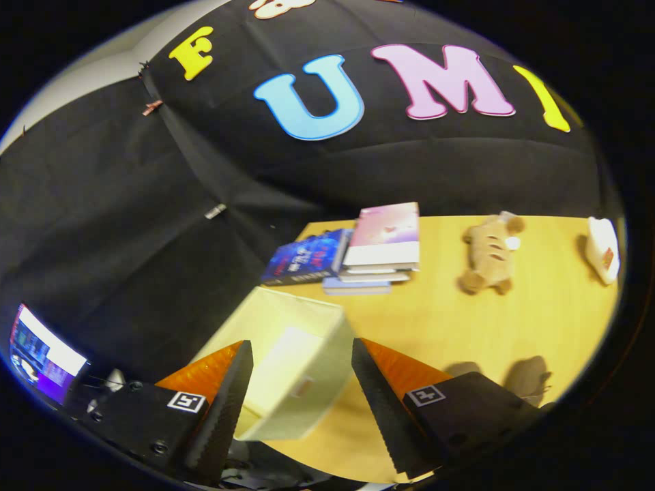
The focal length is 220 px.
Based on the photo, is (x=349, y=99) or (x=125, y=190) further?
(x=125, y=190)

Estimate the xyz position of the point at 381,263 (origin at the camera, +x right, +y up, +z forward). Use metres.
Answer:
(0.112, -0.042, 0.450)

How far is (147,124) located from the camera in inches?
27.05

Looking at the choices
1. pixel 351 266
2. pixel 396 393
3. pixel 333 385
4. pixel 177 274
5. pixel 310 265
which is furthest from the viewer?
pixel 177 274

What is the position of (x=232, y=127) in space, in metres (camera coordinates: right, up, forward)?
(-0.369, 0.560, 0.735)

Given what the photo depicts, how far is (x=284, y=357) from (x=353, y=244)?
0.345 m

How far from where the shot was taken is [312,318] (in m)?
0.387

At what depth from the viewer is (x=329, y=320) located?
35.9 centimetres

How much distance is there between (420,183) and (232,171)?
31.15 inches

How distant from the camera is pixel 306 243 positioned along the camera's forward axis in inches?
28.27

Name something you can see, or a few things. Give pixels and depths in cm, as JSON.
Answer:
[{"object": "storage box", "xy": [286, 361], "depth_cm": 42.7}, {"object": "wooden table", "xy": [473, 320], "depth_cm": 33.8}, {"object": "plush toy", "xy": [490, 252], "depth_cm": 37.8}]

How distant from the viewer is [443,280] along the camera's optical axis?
456 millimetres

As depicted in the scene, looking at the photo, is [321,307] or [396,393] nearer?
[396,393]

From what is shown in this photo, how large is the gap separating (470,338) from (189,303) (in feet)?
3.363

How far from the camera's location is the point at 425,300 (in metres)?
0.437

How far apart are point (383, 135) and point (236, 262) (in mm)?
904

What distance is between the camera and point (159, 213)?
30.40 inches

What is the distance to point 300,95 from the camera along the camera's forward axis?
0.564 m
